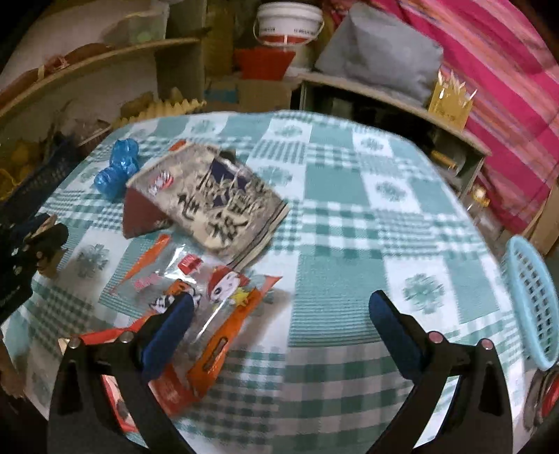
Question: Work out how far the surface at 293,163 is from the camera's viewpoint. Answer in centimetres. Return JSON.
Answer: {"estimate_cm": 27.9}

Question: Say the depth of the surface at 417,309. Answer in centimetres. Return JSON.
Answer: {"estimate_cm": 14.4}

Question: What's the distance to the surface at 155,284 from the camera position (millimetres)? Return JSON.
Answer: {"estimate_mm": 128}

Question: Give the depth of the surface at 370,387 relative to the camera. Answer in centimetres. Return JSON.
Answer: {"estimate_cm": 10.4}

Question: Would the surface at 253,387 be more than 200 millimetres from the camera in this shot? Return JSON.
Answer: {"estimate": false}

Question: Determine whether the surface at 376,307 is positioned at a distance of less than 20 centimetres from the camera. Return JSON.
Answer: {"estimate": true}

